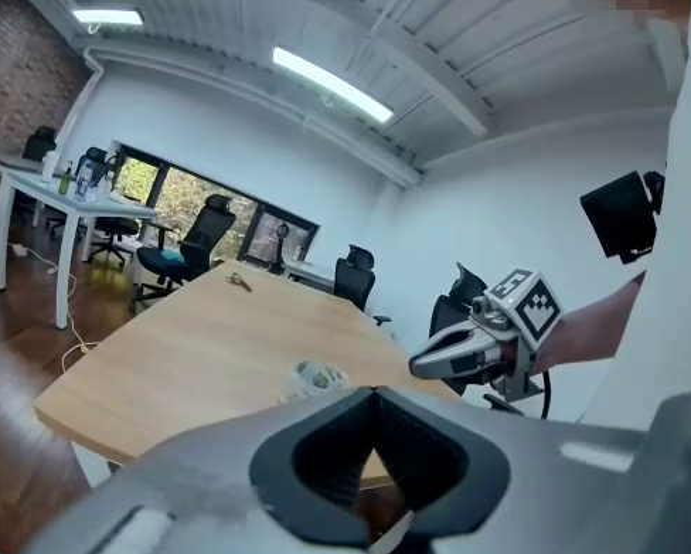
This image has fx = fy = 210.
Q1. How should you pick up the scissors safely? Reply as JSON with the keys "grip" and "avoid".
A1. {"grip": "hold them by the handles with the blades closed", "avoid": "pointing the blades at the person nearby"}

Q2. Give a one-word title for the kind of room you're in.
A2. Office

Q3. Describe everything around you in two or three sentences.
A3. I'm facing a wooden-topped table with a pair of scissors and a roll of tape on it, in a room with white walls, black swivel chairs and long ceiling lights. A low strip of windows shows greenery outside, and a white table with bottles on it stands to the left. On the right, someone's arm reaches in with another gripper that has a black-and-white marker block attached.

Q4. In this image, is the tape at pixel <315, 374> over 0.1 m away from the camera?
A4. yes

